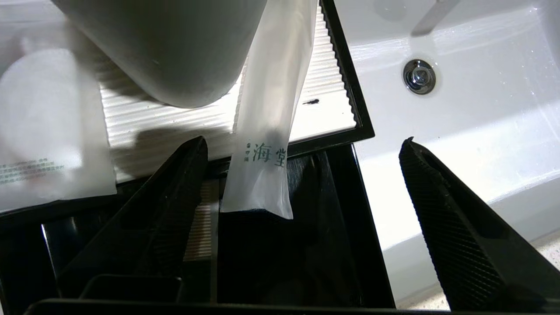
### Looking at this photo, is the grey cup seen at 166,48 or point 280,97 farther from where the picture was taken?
Out of the grey cup seen at 166,48 and point 280,97, the one further from the camera is point 280,97.

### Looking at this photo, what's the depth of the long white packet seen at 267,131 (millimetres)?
Judging by eye, the long white packet seen at 267,131 is 140 millimeters from the camera.

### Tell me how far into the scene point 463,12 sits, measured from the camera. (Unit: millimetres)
The depth of point 463,12 is 407 millimeters.

